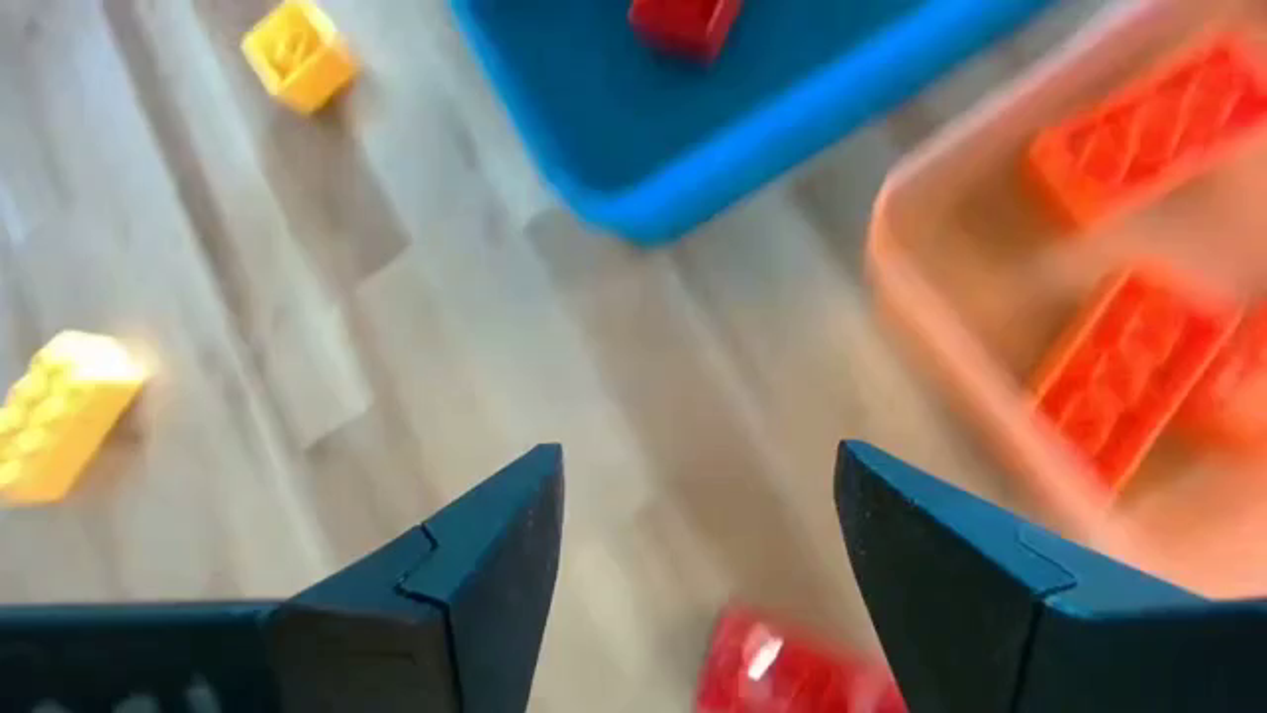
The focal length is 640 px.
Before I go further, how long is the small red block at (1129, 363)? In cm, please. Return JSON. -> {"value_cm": 5.8}
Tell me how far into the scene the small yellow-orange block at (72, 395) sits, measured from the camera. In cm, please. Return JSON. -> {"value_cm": 25.9}
